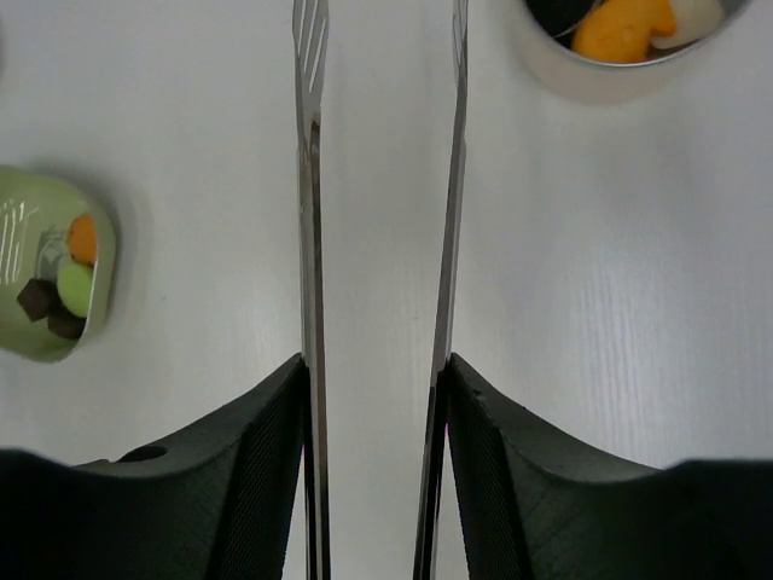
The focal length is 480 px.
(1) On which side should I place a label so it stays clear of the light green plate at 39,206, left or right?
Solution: right
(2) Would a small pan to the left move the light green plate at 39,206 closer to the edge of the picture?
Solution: no
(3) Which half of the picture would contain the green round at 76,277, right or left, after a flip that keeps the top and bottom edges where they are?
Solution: right
